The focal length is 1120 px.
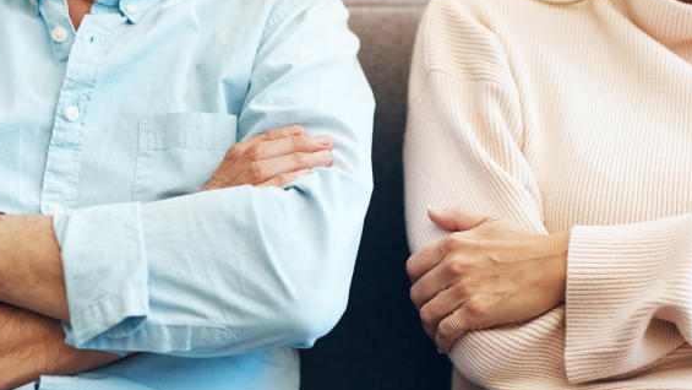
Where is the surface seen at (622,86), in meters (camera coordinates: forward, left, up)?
(1.50, -0.37, 0.15)

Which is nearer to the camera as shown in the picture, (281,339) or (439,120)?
(281,339)

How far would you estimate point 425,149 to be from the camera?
1466 mm

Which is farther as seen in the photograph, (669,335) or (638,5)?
(638,5)

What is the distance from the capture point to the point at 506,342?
1.30 m

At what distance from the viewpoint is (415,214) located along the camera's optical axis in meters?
1.43

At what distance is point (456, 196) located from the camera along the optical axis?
4.59ft

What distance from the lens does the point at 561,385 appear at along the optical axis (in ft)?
4.24

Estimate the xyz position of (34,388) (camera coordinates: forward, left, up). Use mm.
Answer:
(1242, 341, -212)

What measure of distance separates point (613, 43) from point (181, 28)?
59 cm

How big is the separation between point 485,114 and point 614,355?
0.36 metres

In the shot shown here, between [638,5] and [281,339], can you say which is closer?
[281,339]

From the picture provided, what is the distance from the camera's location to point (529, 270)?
1.31 m

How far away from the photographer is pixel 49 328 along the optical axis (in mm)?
1249

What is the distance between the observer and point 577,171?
1.42 metres

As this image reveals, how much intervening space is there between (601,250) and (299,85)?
408 mm

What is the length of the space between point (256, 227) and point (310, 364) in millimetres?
479

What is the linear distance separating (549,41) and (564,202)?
0.86ft

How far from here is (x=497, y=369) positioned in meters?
1.31

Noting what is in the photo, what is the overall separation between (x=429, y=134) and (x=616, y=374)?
40 cm

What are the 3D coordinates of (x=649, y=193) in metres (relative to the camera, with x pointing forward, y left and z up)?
(1.40, -0.38, 0.00)
